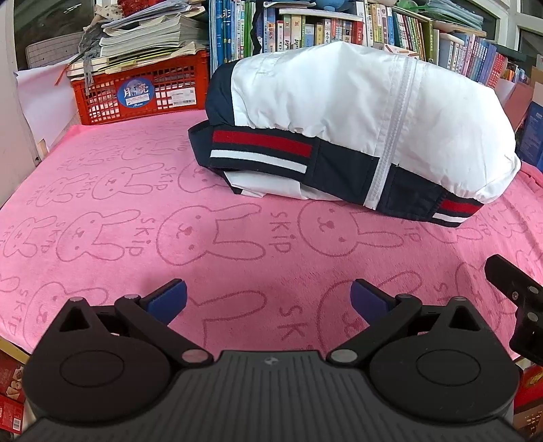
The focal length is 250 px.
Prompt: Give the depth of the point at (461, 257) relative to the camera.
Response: 20.4 centimetres.

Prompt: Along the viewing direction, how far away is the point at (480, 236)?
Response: 22.8 centimetres.

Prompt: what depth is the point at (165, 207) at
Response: 24.9 centimetres.

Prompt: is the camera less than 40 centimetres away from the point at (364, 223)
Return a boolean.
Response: True

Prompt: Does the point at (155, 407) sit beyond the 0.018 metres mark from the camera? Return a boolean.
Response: True

